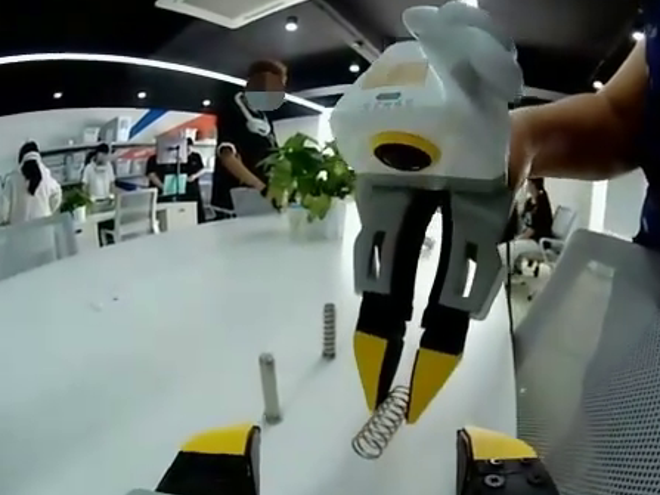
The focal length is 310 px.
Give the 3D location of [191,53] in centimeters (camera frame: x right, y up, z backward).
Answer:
(-202.7, 278.4, -350.8)

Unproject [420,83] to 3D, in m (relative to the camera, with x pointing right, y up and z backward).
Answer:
(0.029, 0.058, -0.094)

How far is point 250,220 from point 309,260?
791 mm

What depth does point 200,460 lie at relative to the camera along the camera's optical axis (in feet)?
0.236

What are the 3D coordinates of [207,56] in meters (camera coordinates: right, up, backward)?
(-1.845, 2.811, -3.707)

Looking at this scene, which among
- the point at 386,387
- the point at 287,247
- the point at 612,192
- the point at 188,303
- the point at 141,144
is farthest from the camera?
the point at 141,144

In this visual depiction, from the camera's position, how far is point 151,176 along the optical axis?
3.415 meters

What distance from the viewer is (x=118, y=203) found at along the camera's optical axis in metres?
2.320

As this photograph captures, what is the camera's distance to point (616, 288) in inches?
8.07

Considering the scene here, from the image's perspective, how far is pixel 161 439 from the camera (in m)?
0.182

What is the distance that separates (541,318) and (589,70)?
15.649 feet

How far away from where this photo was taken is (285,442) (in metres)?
0.195

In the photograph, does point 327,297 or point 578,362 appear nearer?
point 578,362

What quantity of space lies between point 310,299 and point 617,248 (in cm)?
42.6

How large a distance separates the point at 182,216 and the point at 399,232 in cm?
329.7

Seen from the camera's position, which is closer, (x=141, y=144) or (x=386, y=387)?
(x=386, y=387)

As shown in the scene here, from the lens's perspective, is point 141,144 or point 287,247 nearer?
point 287,247

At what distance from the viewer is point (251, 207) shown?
1.576 m

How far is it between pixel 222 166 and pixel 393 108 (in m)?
1.632

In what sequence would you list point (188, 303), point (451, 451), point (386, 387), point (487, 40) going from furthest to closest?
point (188, 303)
point (451, 451)
point (386, 387)
point (487, 40)

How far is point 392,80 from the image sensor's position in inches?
3.95

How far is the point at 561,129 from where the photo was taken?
19.6cm

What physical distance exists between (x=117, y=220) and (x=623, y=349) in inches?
120.20
